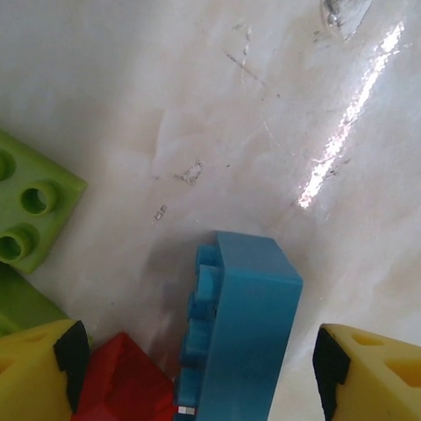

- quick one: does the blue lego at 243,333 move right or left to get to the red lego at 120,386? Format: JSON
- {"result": "left"}
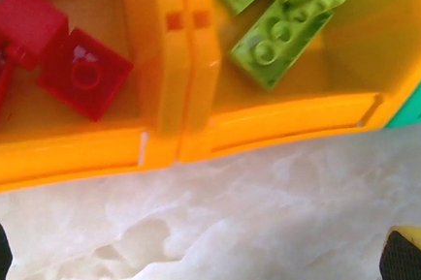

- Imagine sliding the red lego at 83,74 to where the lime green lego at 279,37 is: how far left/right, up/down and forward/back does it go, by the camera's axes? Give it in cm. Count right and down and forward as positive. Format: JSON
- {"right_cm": 10.1, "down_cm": -2.4, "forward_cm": 4.2}
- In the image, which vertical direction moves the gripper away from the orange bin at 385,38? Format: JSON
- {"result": "down"}
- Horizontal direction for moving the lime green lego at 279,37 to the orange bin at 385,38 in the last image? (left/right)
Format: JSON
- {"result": "right"}
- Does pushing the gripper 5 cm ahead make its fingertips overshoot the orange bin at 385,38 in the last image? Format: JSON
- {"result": false}
